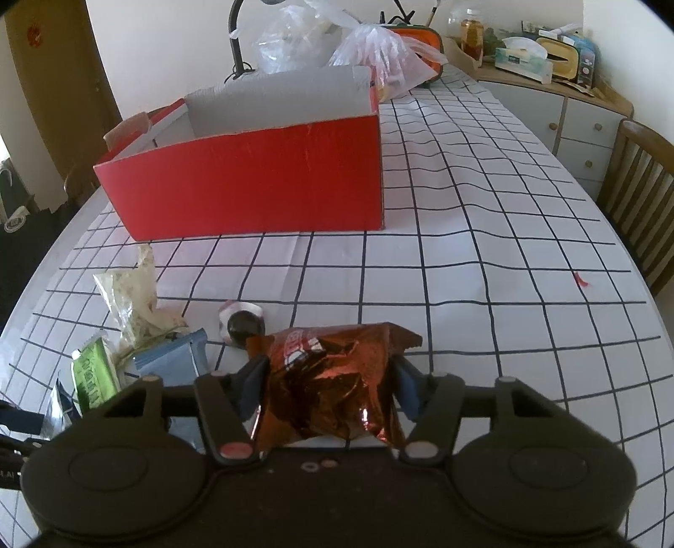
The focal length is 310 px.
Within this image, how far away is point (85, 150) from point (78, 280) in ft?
7.545

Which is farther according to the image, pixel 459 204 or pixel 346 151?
pixel 459 204

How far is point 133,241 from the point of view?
0.314 m

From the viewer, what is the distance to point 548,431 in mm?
53

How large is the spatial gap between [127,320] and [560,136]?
1.043 meters

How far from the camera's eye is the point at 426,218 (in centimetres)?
27.5

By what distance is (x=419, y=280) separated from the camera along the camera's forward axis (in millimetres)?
230

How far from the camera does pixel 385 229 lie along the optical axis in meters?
0.271

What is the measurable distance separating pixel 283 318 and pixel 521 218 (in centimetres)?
24.3

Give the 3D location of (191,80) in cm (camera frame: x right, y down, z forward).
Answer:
(-51.8, -76.1, 88.6)

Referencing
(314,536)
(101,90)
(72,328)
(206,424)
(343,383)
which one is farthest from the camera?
(101,90)

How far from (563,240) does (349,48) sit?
500mm

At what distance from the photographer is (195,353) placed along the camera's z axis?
0.610 feet

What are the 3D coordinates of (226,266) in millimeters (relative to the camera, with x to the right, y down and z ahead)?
(-93, -18, 264)

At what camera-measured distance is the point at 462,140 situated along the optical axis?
0.377m

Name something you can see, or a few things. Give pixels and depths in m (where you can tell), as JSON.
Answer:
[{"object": "wooden chair", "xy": [640, 190]}, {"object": "crinkled copper-red foil packet", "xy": [333, 388], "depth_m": 0.117}, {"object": "black grid", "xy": [464, 274], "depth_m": 0.226}, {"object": "cabinet", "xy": [581, 122]}, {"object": "open red box", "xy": [253, 181], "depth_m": 0.237}]

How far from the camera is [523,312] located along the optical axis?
19.8 cm

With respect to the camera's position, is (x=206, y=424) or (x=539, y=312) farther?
(x=539, y=312)
